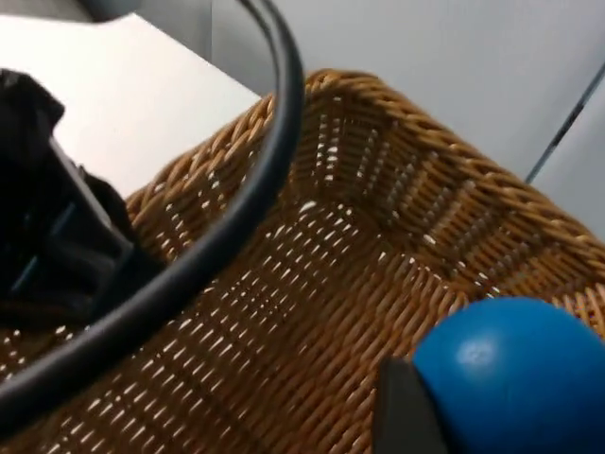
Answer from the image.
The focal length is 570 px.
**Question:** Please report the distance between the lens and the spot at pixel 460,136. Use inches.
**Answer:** The z-distance from the camera to the spot at pixel 460,136 is 21.0 inches.

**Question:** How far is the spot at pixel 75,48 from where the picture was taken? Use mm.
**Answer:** Along the camera's viewing axis, the spot at pixel 75,48 is 592 millimetres out.

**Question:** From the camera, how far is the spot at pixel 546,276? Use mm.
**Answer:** The spot at pixel 546,276 has a depth from the camera of 318 millimetres.

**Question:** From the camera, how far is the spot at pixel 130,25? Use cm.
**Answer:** Along the camera's viewing axis, the spot at pixel 130,25 is 63.3 centimetres out.

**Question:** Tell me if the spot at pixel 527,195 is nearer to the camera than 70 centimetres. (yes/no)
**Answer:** Yes.

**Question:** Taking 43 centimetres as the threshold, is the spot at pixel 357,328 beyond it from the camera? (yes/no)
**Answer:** No.

